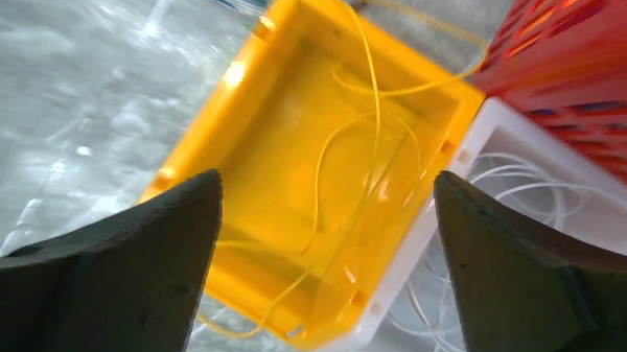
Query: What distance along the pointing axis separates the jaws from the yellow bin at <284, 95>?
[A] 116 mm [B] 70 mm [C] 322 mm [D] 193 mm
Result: A
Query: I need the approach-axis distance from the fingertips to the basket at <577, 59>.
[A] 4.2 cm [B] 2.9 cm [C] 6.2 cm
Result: B
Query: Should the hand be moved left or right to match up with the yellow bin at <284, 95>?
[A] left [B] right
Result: A
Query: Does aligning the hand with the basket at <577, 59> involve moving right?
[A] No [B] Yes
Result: B
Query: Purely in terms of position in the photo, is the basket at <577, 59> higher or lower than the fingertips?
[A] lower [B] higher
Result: B
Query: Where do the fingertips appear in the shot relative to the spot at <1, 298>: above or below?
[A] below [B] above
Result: B
